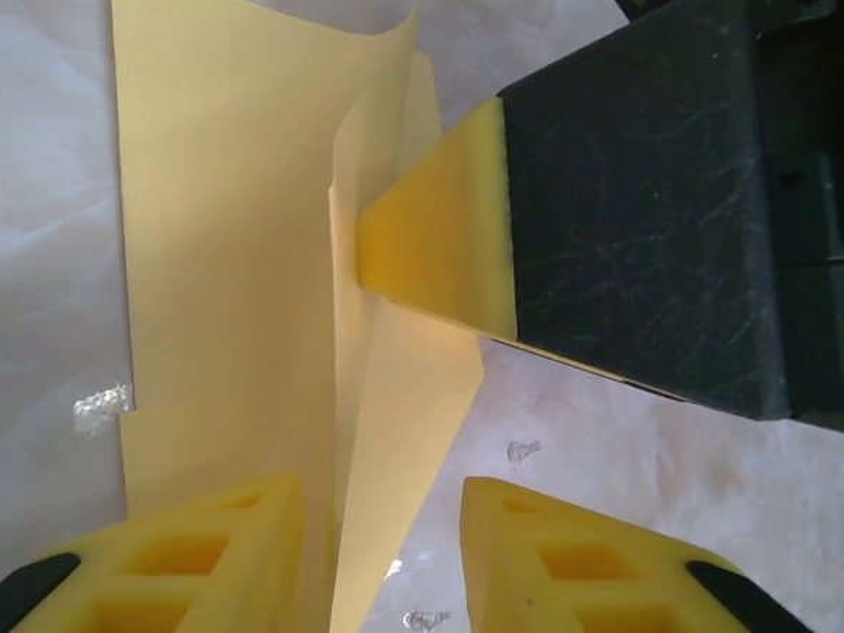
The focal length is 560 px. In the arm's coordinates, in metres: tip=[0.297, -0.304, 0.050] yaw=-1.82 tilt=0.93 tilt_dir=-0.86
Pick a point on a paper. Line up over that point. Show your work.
Paper: at (272, 369)
Spot straight below the gripper: (283, 488)
Gap right in the image ≈ -0.004 m
Gap up in the image ≈ 0.026 m
Image right, in the arm's axes = (cos(yaw), sin(yaw)) = (cos(-1.82), sin(-1.82)) = (-0.247, -0.969)
Image up, in the arm's axes = (-sin(yaw), cos(yaw)) = (0.969, -0.247)
Move = gap right × image right + gap up × image up = -0.004 × (-0.247, -0.969) + 0.026 × (0.969, -0.247) = (0.026, -0.003) m
New position = tip + move = (0.297, -0.304) + (0.026, -0.003) = (0.323, -0.307) m
Length of the move = √(0.026² + (-0.003)²) = 0.026 m
Lined up already (within 0.02 m)? 0.026 ≥ 0.02, so no
